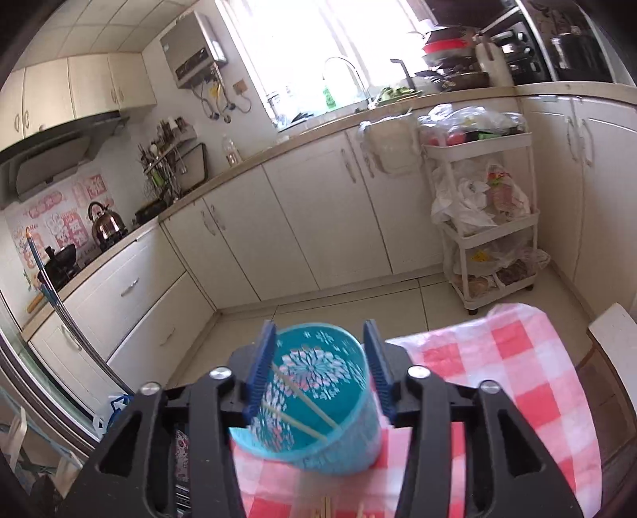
sensor-to-holder near <318, 450> distance: 130 millimeters
depth to the spot at pixel <297, 377>: 255 millimeters
closer one (the spot at pixel <169, 212>, the spot at pixel <188, 285>): The spot at pixel <169, 212>
line length the spot at pixel <498, 165> to the holder near <318, 450>: 974 millimeters
proximity winner the spot at pixel <474, 150> vs the spot at pixel <498, 165>: The spot at pixel <474, 150>
camera range to the spot at pixel <238, 134>: 1359 millimeters
the spot at pixel <261, 183> distance from lens: 989 millimeters
